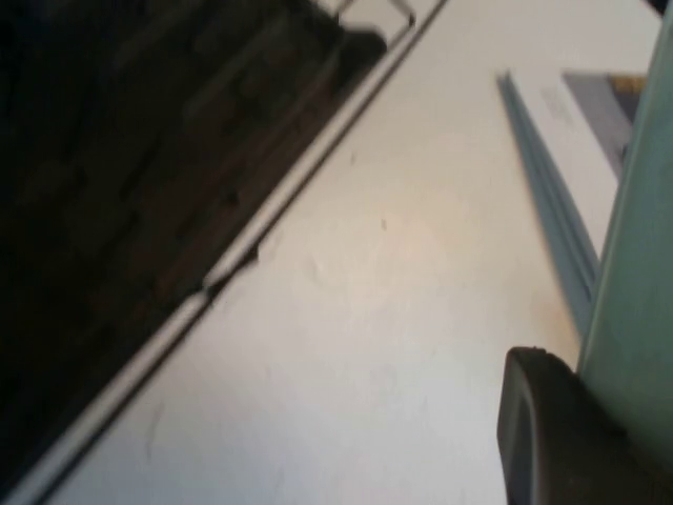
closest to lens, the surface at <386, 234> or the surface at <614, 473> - the surface at <614, 473>
